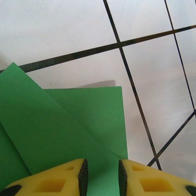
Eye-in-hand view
jaw tip to the paper at (49, 129) distance (millimetres) = 35
